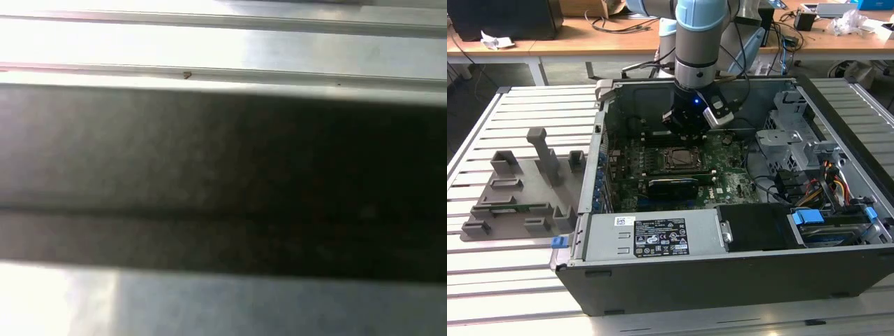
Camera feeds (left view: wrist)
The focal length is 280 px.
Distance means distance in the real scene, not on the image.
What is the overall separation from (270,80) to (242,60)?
0.025 meters

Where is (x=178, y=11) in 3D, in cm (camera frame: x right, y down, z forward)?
(-3.2, -11.9, 20.3)

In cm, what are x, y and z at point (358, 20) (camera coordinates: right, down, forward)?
(10.0, -11.2, 20.2)

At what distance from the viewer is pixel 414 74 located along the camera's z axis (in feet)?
0.654

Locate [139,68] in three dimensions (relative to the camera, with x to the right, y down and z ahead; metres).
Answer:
(-0.062, -0.077, 0.204)

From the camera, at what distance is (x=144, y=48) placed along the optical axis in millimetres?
204

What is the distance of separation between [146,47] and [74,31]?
0.055 m

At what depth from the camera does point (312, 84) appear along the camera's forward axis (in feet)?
0.660

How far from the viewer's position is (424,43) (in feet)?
0.656

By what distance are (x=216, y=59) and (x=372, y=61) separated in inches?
4.52

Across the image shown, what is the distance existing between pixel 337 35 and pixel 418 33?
5.8 centimetres

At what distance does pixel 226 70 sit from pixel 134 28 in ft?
0.244

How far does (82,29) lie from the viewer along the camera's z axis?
20.4cm

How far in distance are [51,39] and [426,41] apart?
10.86 inches

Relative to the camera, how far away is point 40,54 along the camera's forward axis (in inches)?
8.01

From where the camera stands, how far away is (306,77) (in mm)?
202

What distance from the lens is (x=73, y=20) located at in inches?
8.02

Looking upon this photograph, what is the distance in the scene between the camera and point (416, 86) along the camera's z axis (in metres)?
0.200
